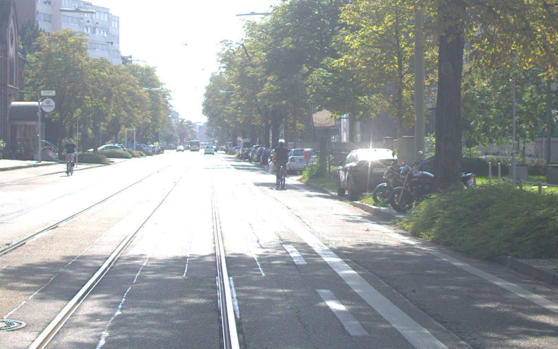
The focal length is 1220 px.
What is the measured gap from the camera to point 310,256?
17356 mm

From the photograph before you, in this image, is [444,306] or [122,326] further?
[444,306]

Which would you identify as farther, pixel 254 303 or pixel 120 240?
pixel 120 240

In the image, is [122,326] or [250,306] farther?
[250,306]

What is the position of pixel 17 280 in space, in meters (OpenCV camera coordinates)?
(-2.93, 1.18, 13.74)

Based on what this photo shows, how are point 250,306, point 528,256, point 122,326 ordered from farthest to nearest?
point 528,256 > point 250,306 > point 122,326

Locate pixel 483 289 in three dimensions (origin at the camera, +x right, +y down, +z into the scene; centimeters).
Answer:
(231, 129, 1383)

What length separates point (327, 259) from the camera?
16.8 meters

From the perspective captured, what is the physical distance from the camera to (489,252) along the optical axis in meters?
18.5

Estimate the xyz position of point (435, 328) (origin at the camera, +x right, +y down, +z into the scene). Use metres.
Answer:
(1.35, 1.33, 10.64)

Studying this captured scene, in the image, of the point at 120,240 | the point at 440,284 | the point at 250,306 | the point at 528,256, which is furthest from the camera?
the point at 120,240

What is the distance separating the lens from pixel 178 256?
1693 cm

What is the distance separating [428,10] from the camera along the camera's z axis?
87.6 feet

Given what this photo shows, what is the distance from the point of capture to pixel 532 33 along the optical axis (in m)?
24.0

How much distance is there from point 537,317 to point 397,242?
950 centimetres

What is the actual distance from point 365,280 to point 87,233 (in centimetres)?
802

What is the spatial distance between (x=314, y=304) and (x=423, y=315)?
3.74 ft

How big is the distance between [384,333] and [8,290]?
14.6ft

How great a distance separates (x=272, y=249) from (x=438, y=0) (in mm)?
12367

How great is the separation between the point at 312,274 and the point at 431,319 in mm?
3768

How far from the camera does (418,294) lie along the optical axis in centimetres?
1316

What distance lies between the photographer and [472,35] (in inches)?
1050

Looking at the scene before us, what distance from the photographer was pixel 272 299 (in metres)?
12.4
